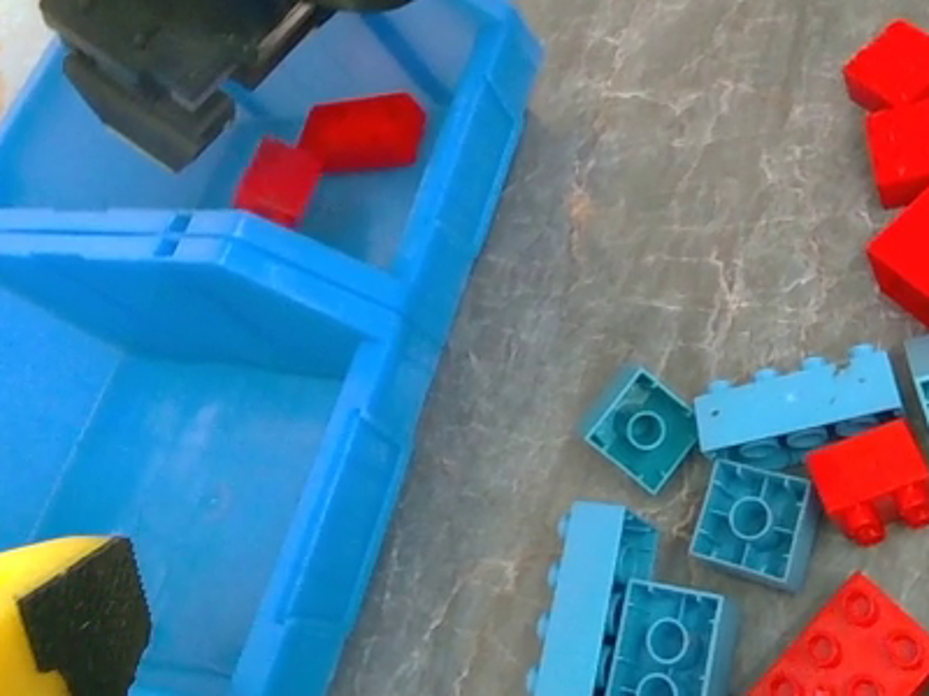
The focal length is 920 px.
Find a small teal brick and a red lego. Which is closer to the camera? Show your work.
Small teal brick: pixel (755, 525), depth ≈ 29.3 cm
Red lego: pixel (858, 664), depth ≈ 25.5 cm
Compare the depths: 25.5 < 29.3
Closer: red lego
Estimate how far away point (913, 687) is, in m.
0.246
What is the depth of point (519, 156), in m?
0.439
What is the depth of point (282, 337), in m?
0.373
